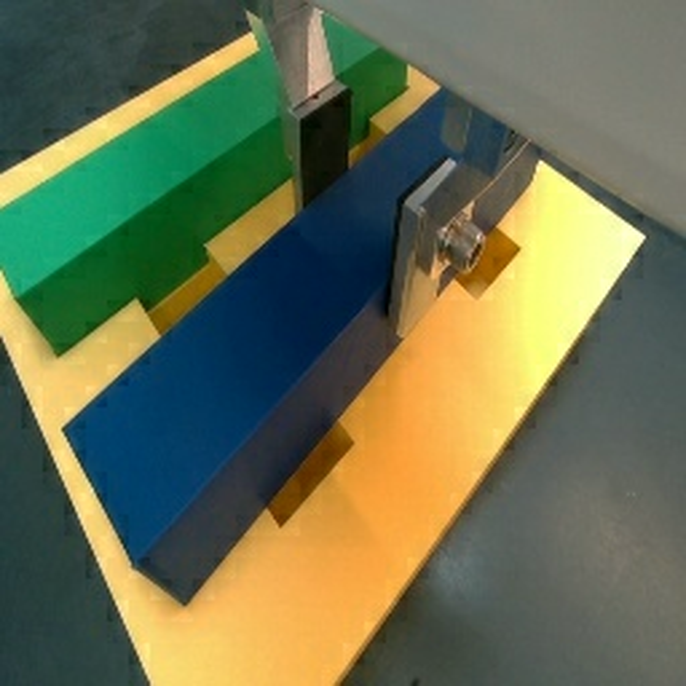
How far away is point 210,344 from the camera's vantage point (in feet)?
0.370

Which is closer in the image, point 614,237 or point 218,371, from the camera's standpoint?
point 218,371

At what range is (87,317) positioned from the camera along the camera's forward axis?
159 mm

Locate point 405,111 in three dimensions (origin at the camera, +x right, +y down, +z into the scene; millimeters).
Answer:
(38, -95, 225)

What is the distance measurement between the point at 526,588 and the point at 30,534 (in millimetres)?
213

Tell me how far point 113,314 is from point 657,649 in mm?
238

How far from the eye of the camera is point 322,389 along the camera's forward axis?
0.405 ft

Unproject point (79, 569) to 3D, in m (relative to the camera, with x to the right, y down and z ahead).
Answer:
(-0.108, 0.071, 0.175)

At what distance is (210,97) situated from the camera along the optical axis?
7.25 inches

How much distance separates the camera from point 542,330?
0.164m

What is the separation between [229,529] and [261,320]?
0.147 feet

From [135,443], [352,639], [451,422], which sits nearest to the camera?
[135,443]

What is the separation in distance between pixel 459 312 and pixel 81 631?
0.178m

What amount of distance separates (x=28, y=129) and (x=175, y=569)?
0.280 meters

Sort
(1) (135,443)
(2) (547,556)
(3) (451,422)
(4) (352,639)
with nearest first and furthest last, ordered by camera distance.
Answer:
1. (1) (135,443)
2. (4) (352,639)
3. (3) (451,422)
4. (2) (547,556)

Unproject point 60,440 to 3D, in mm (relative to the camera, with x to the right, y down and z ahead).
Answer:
(-95, 25, 144)

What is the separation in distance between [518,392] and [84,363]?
162 mm

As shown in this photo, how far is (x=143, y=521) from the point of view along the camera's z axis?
91mm

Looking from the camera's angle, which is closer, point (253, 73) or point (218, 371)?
point (218, 371)

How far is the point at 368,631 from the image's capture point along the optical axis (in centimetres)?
12.0

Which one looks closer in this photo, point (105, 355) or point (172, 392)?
point (172, 392)

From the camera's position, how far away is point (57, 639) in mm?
164

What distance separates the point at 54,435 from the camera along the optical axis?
0.145 metres
